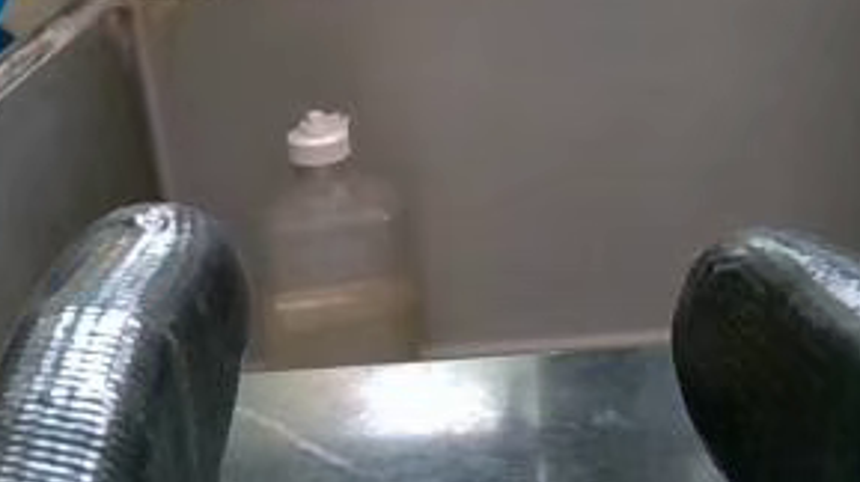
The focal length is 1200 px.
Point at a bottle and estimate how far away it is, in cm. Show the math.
Position in the image: (334, 293)
Edge pixels: (262, 243), (405, 232)
Span in pixels = sqrt((405 - 262)**2 + (243 - 232)**2) = 143 px
True span ~ 7.0 cm
Depth = focal length * true span / span in pixels = 1200 * 7.0 / 143 = 58.7 cm
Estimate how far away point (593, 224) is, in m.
0.632
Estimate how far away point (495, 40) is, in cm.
59.8
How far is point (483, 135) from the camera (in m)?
0.617
